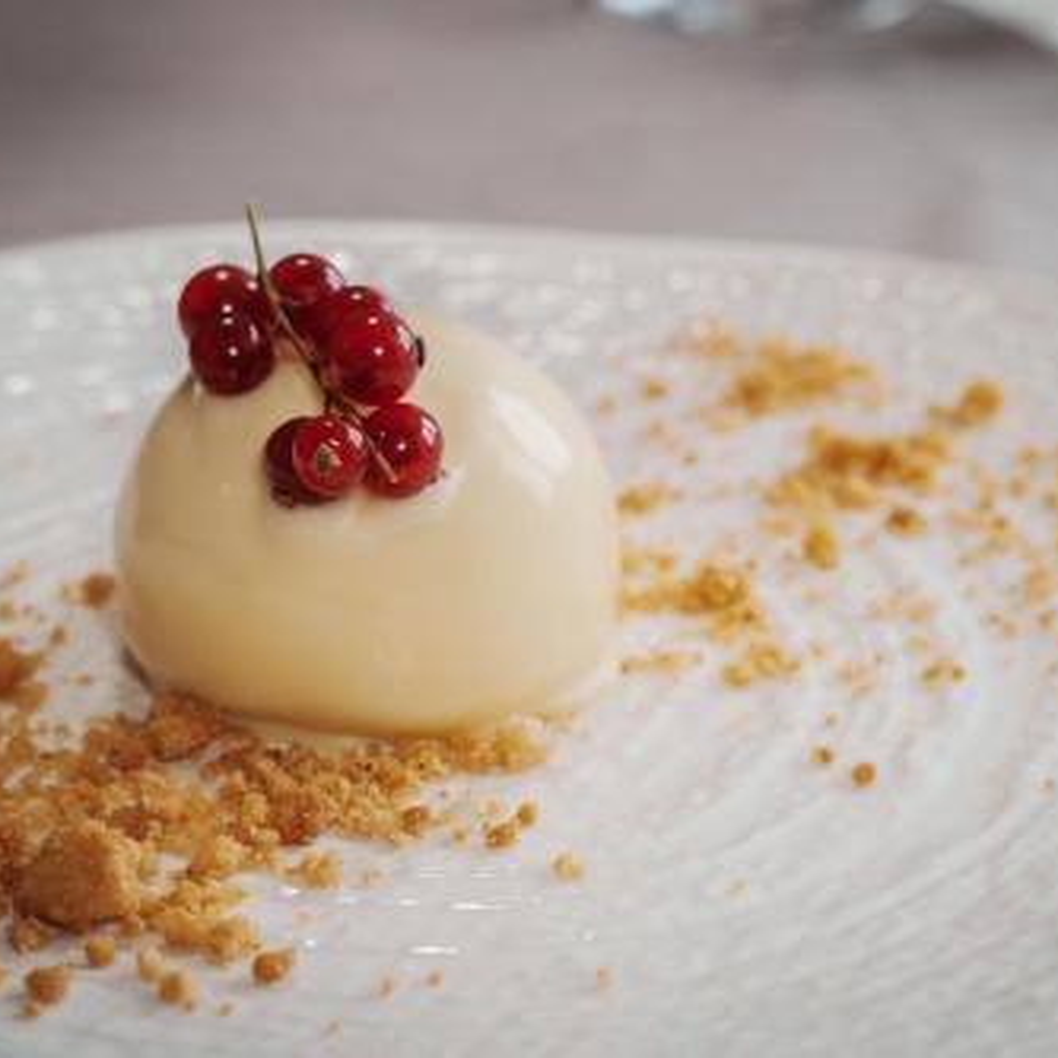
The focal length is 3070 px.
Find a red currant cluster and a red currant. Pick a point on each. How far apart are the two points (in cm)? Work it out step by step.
Red currant cluster: pixel (335, 360), depth ≈ 39.0 cm
Red currant: pixel (373, 357), depth ≈ 38.7 cm
Offset across the image ≈ 0.5 cm
Depth offset = 39.0 - 38.7 = 0.3 cm
Total distance = √(offset across the image² + depth offset²) = √(0.5² + 0.3²) = 0.6 cm
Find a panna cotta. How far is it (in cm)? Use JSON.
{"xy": [370, 557], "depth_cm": 39.7}
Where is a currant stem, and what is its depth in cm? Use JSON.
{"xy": [303, 347], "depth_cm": 39.6}
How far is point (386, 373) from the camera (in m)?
0.388
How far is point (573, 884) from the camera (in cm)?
37.3
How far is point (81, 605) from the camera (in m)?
0.434
